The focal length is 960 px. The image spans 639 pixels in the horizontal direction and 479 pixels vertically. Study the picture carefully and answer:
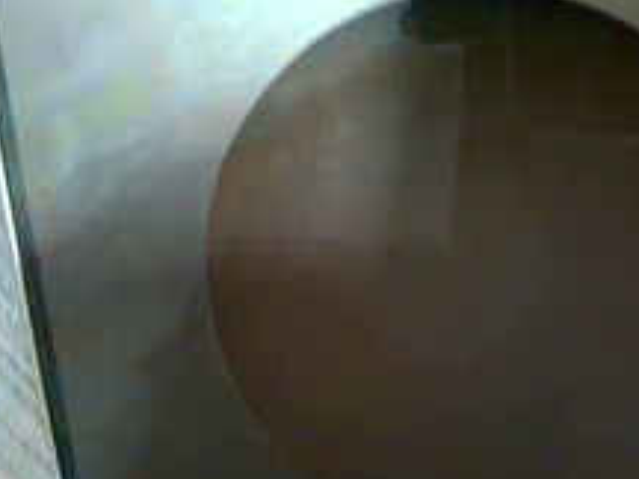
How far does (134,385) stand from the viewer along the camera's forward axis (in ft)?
0.289

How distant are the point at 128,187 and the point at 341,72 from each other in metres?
0.020

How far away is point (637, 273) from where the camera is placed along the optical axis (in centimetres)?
7.5

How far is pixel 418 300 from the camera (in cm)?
8.0

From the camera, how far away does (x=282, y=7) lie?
79mm

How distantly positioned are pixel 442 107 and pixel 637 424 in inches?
1.22

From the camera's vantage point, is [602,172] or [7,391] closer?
[602,172]

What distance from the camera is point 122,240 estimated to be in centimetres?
8.6

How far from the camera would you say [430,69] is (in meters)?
0.077

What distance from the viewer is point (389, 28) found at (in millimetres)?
77

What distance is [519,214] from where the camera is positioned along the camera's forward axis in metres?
0.077

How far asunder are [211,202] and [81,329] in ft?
0.054

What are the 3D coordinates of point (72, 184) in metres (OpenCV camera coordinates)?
(-0.020, -0.004, 0.086)

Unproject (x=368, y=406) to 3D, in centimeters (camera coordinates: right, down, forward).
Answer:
(0.4, 1.4, 8.3)

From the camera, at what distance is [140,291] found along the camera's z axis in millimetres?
86

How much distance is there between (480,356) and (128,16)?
39mm

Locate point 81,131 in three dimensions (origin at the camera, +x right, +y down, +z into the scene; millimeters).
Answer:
(-19, -9, 85)
